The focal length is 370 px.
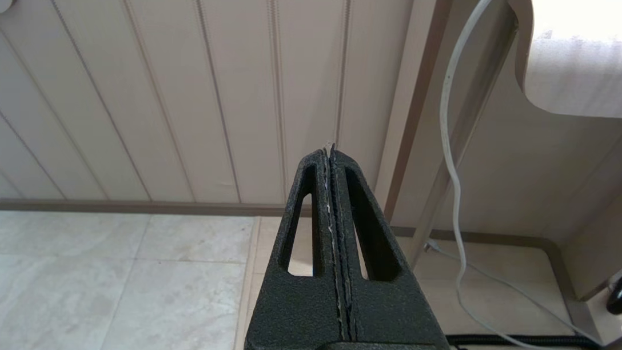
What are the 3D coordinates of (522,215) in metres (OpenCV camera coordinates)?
(0.505, 0.098, 0.904)

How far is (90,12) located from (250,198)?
0.54 metres

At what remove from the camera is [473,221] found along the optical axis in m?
0.94

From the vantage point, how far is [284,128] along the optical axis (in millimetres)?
800

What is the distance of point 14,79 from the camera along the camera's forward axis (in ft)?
2.30

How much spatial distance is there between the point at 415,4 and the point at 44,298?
995mm

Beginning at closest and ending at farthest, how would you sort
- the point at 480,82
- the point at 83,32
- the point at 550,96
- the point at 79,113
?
1. the point at 550,96
2. the point at 480,82
3. the point at 83,32
4. the point at 79,113

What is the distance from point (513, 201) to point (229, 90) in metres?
0.68

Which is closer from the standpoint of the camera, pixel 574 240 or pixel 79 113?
pixel 79 113

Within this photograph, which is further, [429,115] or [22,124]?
[22,124]

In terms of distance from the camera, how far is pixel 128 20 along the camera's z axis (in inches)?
24.46

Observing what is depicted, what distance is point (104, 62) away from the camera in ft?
2.22

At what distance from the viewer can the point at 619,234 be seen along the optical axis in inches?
30.05

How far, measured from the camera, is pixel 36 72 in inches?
27.16

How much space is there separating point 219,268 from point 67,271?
37.2 centimetres

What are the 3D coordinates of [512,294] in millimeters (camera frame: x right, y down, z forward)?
(464, 275, 868)

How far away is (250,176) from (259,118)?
183 mm

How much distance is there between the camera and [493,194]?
2.814 feet

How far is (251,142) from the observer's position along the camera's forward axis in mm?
828

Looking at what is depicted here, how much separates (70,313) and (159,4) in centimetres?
69.7

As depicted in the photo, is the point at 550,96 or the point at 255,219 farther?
the point at 255,219

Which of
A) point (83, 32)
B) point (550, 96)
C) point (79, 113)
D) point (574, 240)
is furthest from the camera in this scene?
point (574, 240)

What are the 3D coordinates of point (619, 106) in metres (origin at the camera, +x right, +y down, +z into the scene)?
(0.213, -0.047, 0.263)
